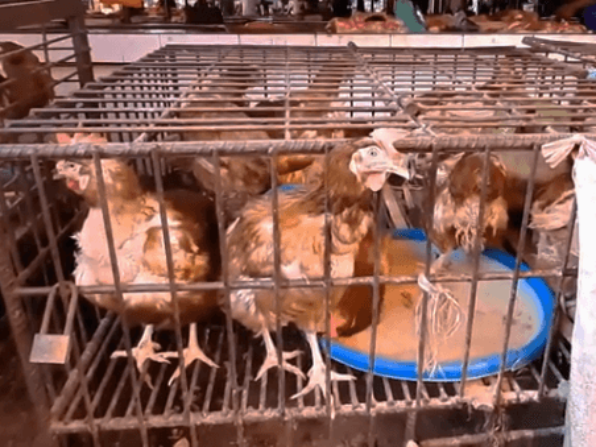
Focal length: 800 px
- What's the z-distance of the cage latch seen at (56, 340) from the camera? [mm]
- Depth: 935mm.
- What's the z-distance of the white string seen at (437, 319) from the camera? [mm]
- Depth: 1140mm.
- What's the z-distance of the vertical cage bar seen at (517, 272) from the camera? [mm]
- Depth: 1002mm.
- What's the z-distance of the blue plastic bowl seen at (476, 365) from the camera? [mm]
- Depth: 1122mm.
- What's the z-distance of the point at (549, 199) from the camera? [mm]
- Depth: 1291mm.
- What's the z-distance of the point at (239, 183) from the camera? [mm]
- Depth: 1353mm.
